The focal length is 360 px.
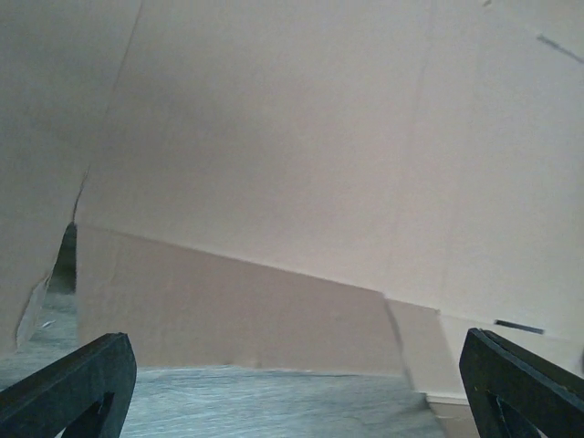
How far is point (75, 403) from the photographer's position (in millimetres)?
71

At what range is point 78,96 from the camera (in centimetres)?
14.8

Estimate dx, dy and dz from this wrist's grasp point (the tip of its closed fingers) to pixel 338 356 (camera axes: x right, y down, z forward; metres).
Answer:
(0.025, 0.045, 0.118)

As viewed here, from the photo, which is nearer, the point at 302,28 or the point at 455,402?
the point at 302,28

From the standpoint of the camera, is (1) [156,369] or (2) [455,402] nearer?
(1) [156,369]

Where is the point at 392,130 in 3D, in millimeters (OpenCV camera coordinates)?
(68, -64, 252)

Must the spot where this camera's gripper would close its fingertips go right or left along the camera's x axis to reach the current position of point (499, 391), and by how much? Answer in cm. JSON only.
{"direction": "right", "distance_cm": 4.4}

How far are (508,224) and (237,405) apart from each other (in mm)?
290

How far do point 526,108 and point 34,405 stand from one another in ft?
1.418

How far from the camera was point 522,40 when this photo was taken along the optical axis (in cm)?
35.3

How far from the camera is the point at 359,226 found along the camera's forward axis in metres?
0.231

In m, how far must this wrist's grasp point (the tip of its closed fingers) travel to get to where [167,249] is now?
0.095

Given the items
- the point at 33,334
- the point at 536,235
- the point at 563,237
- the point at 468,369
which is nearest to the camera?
the point at 468,369

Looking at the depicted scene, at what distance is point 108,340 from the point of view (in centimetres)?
8.4

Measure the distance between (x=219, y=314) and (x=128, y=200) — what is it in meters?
0.069

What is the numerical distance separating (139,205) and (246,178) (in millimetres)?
56

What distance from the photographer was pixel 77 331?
14.4 centimetres

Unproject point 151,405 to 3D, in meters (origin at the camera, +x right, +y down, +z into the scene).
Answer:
(-0.065, 0.082, 0.159)

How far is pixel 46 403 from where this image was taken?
63mm

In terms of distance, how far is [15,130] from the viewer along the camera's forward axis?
136mm

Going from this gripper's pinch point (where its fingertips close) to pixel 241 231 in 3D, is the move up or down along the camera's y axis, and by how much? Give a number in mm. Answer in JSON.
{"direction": "up", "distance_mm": 30}

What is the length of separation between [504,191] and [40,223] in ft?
1.154

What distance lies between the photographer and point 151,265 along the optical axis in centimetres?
16.1

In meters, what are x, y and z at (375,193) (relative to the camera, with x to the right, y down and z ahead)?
(0.053, -0.019, 0.240)

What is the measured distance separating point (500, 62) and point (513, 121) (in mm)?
57

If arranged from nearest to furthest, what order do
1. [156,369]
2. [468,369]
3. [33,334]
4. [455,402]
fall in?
[468,369] < [33,334] < [156,369] < [455,402]
